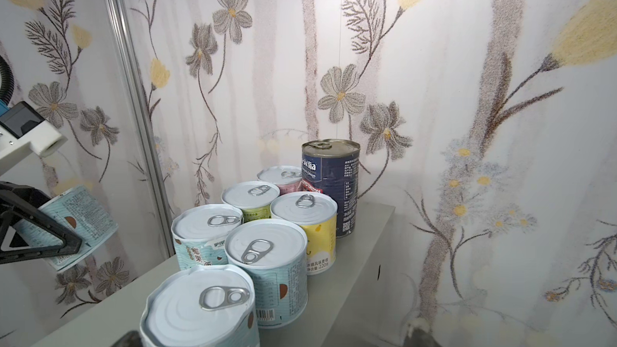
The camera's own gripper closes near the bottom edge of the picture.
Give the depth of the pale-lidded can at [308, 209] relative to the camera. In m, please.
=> 0.292 meters
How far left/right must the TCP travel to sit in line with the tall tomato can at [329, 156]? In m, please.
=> 0.068 meters right
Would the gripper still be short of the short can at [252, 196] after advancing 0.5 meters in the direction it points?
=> no
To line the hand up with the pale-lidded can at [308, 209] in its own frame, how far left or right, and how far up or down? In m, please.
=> 0.042 meters right, 0.056 meters down
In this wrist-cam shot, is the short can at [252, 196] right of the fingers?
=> no
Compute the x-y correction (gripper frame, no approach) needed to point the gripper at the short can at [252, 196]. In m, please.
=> 0.024 meters left, 0.063 meters down
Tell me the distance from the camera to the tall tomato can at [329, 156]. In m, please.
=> 0.303 meters
